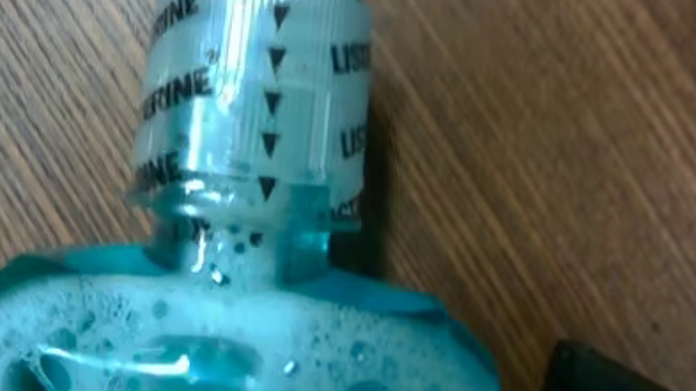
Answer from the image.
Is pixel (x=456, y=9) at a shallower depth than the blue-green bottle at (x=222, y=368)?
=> No
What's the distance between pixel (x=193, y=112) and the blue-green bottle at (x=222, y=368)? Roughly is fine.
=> About 0.03 meters
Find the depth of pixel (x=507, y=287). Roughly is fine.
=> About 0.11 meters
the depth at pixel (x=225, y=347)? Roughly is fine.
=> About 0.07 meters
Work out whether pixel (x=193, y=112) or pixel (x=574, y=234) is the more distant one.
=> Pixel (x=574, y=234)
